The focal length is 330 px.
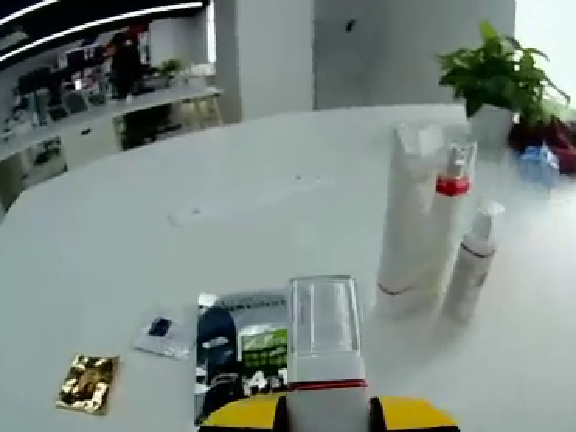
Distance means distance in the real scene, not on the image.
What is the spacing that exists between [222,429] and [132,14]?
238.36 inches

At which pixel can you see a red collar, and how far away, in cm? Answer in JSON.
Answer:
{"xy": [454, 185], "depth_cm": 26.0}

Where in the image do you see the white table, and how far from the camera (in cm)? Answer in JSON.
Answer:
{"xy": [101, 232], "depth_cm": 48.8}

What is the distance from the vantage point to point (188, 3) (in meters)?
4.655

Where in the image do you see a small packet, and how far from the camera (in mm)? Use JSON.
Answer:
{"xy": [159, 328], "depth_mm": 301}

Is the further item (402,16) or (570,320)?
(402,16)

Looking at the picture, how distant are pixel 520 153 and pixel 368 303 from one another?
0.814 meters

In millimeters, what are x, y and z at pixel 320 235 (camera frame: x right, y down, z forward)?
(43, 26, 435)

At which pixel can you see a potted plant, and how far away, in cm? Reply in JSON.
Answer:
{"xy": [502, 76], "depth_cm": 67.2}

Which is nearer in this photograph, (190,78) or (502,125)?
(502,125)

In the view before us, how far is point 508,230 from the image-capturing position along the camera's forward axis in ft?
1.385

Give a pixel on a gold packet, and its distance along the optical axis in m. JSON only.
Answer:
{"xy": [86, 383], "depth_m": 0.238}

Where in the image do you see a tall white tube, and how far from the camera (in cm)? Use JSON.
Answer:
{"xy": [412, 209], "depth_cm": 24.1}

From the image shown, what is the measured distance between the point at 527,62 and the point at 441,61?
0.879ft

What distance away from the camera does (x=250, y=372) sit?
0.251m

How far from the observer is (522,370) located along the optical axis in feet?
0.711

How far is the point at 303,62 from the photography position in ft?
8.848

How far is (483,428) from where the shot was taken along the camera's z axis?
0.180 m

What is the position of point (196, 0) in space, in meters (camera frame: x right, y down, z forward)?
(-1.673, -3.791, 4.697)

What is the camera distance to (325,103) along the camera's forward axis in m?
3.443

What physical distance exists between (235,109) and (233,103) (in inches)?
2.31

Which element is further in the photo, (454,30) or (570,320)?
(454,30)

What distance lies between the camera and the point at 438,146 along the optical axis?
0.236 m
